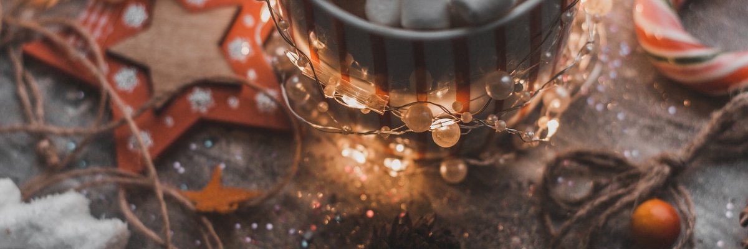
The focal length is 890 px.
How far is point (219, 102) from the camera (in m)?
0.298
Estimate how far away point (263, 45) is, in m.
0.313
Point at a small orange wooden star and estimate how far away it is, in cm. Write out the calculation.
Location: (219, 196)
Edges: (182, 193), (261, 193)
Span in pixels = 261 - 182 = 79 px
Real span ≈ 2.5 cm
Distance = focal length × real span / span in pixels = 890 × 2.5 / 79 = 28.2 cm
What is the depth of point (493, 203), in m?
0.283
